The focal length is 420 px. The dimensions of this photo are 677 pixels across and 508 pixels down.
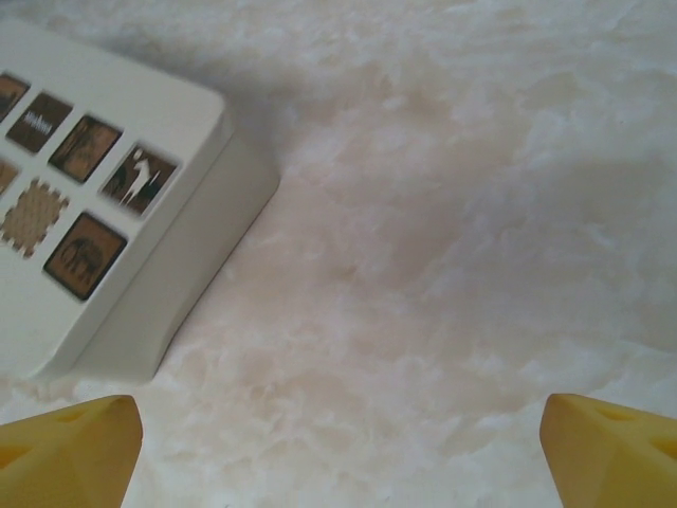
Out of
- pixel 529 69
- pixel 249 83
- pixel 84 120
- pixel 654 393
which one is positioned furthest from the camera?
pixel 249 83

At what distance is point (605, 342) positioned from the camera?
0.21 metres

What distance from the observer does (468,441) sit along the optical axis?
0.21 m

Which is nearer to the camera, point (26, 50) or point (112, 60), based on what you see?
point (112, 60)

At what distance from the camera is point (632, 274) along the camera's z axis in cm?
22.1

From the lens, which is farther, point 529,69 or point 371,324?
point 529,69

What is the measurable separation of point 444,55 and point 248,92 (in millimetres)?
157

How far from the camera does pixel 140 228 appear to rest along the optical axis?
0.686 ft

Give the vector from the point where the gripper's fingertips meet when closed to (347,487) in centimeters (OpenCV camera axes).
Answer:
(0.4, 8.7, 12.8)

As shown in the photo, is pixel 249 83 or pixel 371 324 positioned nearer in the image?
pixel 371 324

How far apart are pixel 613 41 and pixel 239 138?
0.822ft

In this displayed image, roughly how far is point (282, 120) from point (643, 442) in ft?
0.99

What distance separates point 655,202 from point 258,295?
241 millimetres

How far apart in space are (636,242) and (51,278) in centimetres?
31.3

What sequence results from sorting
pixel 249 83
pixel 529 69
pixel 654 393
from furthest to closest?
pixel 249 83, pixel 529 69, pixel 654 393

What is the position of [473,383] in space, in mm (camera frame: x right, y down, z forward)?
(72, 67, 223)

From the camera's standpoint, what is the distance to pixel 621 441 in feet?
0.23

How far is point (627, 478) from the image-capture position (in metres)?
0.07

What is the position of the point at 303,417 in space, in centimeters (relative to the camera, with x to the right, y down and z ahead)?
(-2.1, 9.2, 24.0)

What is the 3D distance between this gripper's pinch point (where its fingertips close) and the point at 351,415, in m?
0.15

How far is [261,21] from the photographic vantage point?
1.202ft

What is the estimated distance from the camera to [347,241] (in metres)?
0.27

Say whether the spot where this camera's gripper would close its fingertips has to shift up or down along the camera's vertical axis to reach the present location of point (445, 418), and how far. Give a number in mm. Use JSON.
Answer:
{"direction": "down", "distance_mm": 50}

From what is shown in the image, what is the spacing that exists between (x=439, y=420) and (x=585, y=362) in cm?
8.1

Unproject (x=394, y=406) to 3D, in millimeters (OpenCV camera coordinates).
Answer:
(31, 82, 229)

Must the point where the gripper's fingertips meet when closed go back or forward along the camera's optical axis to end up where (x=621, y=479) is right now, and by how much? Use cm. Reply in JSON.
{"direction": "back", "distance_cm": 2.4}

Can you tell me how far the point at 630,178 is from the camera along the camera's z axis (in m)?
0.24
